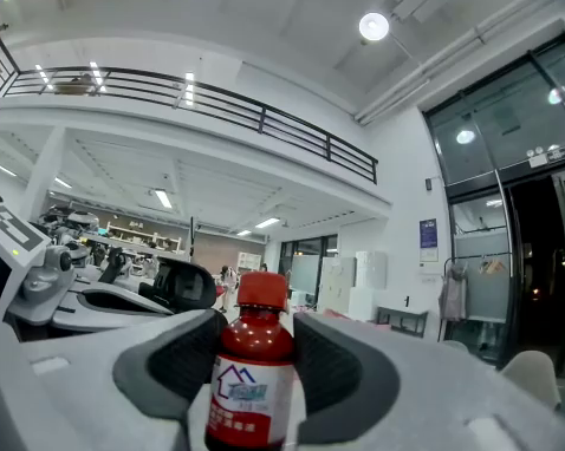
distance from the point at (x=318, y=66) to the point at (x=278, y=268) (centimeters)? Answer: 633.9 centimeters
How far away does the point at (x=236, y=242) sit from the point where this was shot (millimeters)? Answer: 6968 millimeters
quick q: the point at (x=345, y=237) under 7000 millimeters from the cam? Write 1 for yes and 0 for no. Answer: 1
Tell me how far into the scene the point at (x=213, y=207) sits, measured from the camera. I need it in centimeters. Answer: 447.7 centimeters
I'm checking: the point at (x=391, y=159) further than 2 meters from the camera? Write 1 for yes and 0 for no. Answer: 1
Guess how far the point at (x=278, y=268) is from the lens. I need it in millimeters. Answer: 6686 millimeters
